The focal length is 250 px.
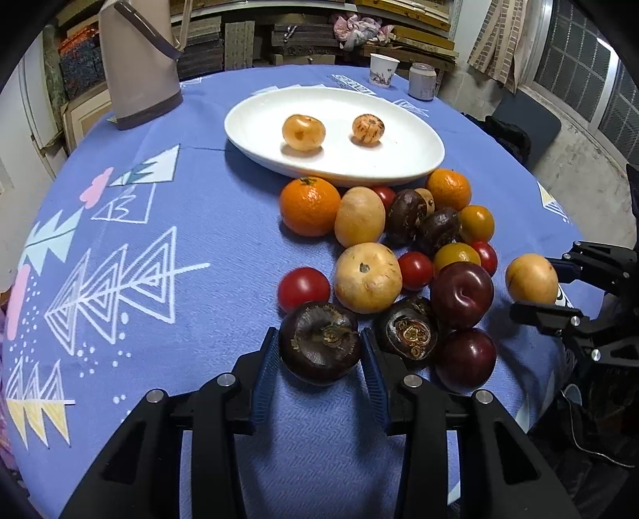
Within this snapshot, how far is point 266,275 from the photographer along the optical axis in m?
0.164

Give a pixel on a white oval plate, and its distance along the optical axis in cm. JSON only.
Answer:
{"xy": [415, 160], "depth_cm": 25.1}

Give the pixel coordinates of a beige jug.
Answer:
(136, 68)

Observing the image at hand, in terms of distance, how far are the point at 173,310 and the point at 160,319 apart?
1.2 cm

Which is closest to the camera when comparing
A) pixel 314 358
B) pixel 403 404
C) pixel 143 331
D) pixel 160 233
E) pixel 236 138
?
pixel 403 404

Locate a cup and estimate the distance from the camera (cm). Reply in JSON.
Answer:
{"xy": [383, 70], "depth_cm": 42.2}

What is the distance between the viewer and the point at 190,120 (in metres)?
0.300

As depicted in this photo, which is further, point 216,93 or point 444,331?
point 216,93

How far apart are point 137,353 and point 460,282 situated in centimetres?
20.4

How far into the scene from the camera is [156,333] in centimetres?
13.3

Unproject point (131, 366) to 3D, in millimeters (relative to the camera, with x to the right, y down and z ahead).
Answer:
(-125, 62, 117)

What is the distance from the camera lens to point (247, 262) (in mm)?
168

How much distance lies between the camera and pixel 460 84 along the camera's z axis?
3.747 ft

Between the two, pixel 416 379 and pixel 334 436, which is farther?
pixel 334 436

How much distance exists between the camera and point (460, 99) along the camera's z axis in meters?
1.216

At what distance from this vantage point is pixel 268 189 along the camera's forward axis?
0.692 feet

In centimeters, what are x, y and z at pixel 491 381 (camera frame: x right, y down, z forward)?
(12.0, 7.7, 13.0)

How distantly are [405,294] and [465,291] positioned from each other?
50 mm

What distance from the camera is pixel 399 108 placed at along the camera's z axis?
292mm

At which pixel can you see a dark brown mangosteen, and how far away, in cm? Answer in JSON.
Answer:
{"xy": [320, 347], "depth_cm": 10.7}

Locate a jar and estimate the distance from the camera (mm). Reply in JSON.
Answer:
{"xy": [423, 80], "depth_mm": 397}
